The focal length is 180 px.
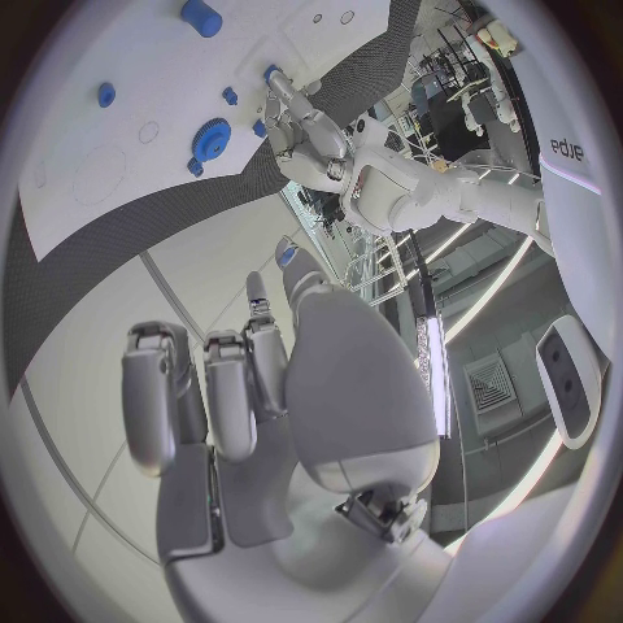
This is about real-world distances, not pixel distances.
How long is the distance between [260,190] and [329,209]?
1.739 meters

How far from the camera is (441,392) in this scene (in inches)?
18.56

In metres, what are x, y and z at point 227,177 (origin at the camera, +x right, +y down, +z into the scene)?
(-0.177, -0.244, 0.332)

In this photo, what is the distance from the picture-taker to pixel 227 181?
0.347 metres

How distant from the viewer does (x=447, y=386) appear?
0.465 meters

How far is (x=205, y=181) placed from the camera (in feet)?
0.913

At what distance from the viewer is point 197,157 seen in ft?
0.615

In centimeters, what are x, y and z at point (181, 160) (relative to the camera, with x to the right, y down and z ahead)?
(-18.0, -17.5, 18.0)

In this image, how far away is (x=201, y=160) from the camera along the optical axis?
0.196m

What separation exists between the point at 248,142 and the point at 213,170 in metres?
0.081

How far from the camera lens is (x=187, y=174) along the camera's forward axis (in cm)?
21.8

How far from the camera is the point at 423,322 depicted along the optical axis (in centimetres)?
60.5

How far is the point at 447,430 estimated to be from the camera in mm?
391

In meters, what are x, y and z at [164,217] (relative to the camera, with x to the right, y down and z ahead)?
(-0.272, -0.144, 0.254)

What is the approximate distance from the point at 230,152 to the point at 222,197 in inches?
6.41
